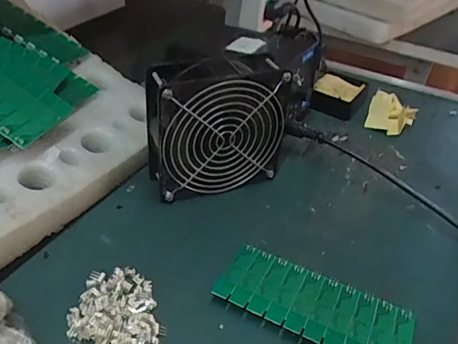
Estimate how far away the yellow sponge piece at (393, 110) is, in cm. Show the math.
Opposite edges: (370, 102), (415, 118)
True span: about 5.9 cm
Span in pixels = sqrt((415 - 370)^2 + (118 - 102)^2) = 48 px
Focal length: about 440 px
Depth = focal length * true span / span in pixels = 440 * 5.9 / 48 = 54.1 cm
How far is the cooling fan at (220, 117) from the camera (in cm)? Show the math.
Opposite edges: (226, 50), (225, 191)
True span: about 12.8 cm
Span in pixels = sqrt((226 - 225)^2 + (191 - 50)^2) = 141 px
Depth = focal length * true span / span in pixels = 440 * 12.8 / 141 = 39.9 cm
